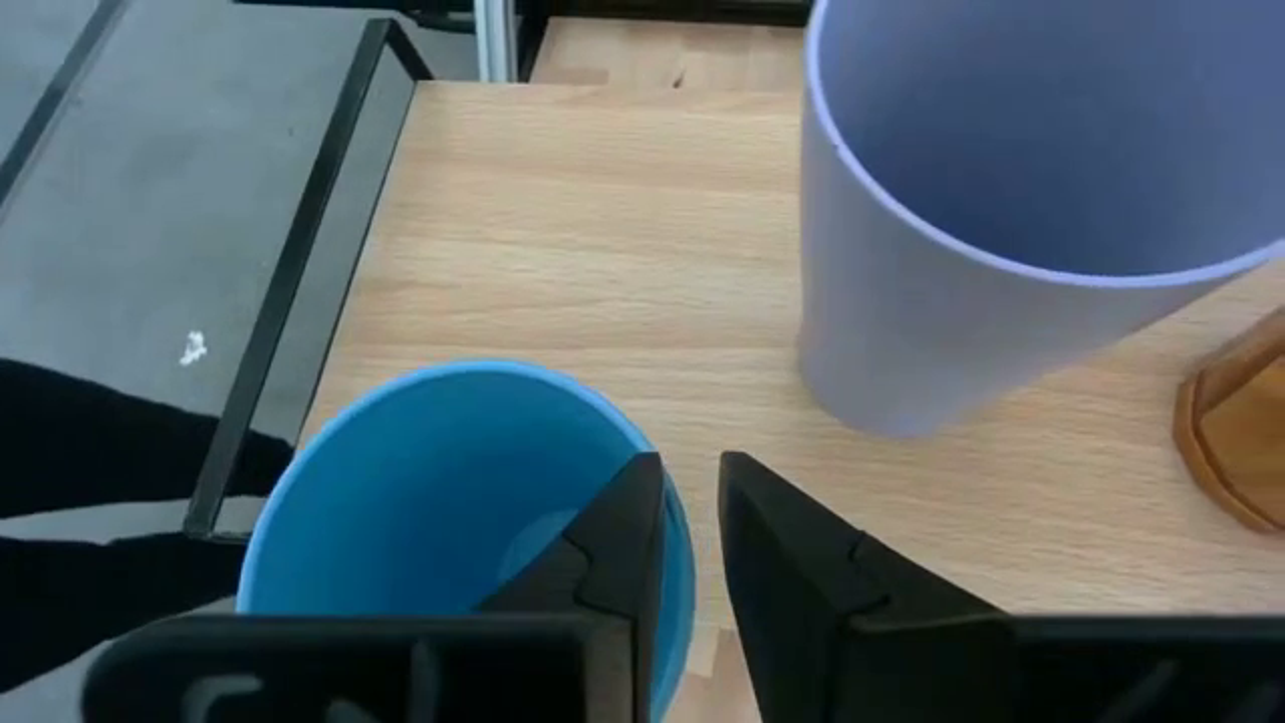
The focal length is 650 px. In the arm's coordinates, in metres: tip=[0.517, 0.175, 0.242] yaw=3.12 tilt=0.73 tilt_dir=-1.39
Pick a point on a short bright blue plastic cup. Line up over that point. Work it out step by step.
Short bright blue plastic cup: pixel (372, 493)
Going straight down, the gripper lands at: (727, 534)
Gap right in the picture ≈ -0.062 m
Gap up in the picture ≈ -0.001 m
Picture right, in the arm's axes = (cos(yaw), sin(yaw)) = (cos(3.12), sin(3.12)) = (-1.000, 0.022)
Picture up, in the arm's axes = (-sin(yaw), cos(yaw)) = (-0.022, -1.000)
Move = gap right × picture right + gap up × picture up = -0.062 × (-1.000, 0.022) + (-0.001) × (-0.022, -1.000) = (0.062, 0.000) m
Target = tip + move = (0.517, 0.175) + (0.062, 0.000) = (0.579, 0.175) m
Length of the move = √(0.062² + 0.000²) = 0.062 m
Lined up already (within 0.02 m)? 0.062 ≥ 0.02, so no
